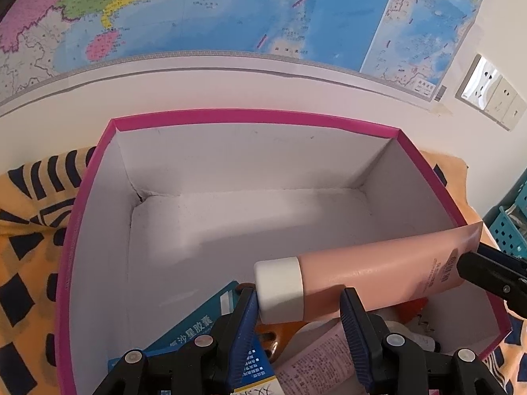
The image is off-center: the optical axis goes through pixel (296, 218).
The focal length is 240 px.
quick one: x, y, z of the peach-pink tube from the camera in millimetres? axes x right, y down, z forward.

(1, 28, 113)

